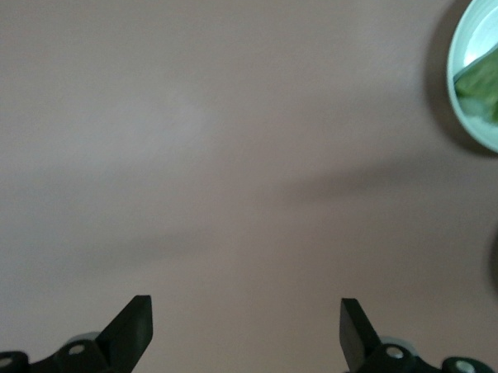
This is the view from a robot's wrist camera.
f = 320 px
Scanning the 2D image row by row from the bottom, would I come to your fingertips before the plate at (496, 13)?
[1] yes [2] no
1
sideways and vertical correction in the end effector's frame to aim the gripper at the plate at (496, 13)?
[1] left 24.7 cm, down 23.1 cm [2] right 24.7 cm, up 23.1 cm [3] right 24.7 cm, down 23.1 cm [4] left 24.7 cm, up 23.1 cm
2
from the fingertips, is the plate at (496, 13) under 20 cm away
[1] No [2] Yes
1
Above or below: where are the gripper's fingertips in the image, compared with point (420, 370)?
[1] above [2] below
1
